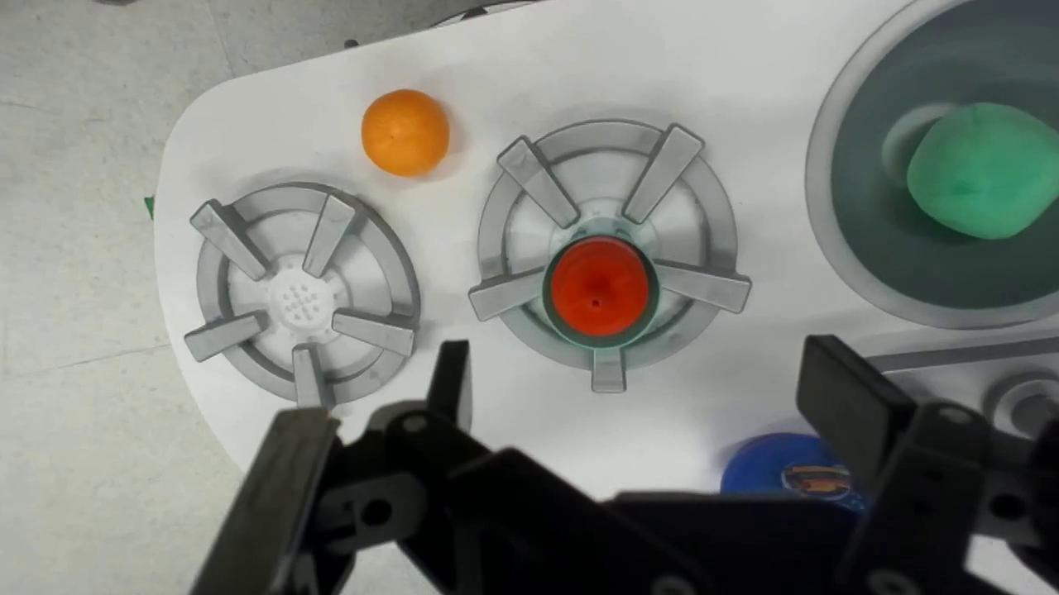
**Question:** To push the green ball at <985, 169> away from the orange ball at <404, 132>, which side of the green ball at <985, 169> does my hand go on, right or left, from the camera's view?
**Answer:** left

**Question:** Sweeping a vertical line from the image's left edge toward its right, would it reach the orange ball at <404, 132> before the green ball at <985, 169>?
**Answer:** yes

